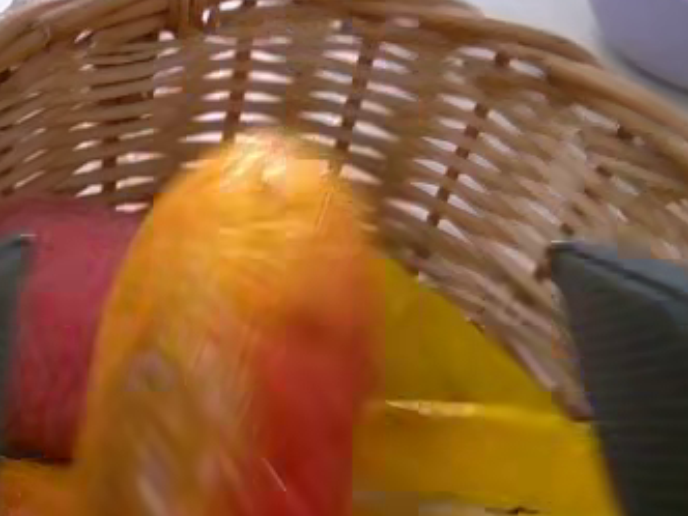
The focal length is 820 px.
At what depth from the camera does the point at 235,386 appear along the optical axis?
108 mm

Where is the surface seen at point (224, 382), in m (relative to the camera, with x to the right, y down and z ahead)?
(-0.016, 0.016, 0.108)

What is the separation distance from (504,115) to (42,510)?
5.72 inches

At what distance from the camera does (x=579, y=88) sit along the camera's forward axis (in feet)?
0.645

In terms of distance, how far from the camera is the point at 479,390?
8.42 inches

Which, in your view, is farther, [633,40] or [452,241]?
[633,40]

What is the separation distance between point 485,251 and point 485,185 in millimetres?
19

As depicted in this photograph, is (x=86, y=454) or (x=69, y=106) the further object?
(x=69, y=106)

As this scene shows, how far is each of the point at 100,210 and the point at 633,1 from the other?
0.294 m

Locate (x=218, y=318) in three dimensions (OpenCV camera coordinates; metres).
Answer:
(-0.018, 0.008, 0.114)

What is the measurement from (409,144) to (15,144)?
0.346ft

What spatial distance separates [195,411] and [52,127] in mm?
111

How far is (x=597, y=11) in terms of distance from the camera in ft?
1.363

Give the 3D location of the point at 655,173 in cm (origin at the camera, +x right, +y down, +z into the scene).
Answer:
(6.9, -1.9, 19.5)

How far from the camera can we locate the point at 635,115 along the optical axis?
19.1cm

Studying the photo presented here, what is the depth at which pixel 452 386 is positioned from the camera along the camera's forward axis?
0.700ft

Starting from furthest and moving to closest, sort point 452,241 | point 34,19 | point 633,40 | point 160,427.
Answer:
point 633,40 → point 452,241 → point 34,19 → point 160,427

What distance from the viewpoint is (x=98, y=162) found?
0.207 metres

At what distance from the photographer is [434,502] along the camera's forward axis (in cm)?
16.3

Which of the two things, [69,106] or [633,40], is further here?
[633,40]

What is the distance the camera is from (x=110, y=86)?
0.197m

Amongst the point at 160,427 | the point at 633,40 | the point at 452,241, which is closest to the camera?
the point at 160,427

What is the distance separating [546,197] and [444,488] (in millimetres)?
85
